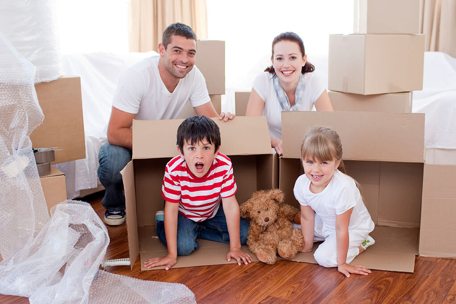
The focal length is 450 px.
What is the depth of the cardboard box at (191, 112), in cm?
199.2
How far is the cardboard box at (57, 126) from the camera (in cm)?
157.3
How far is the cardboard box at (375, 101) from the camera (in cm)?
196.3
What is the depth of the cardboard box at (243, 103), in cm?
209.0
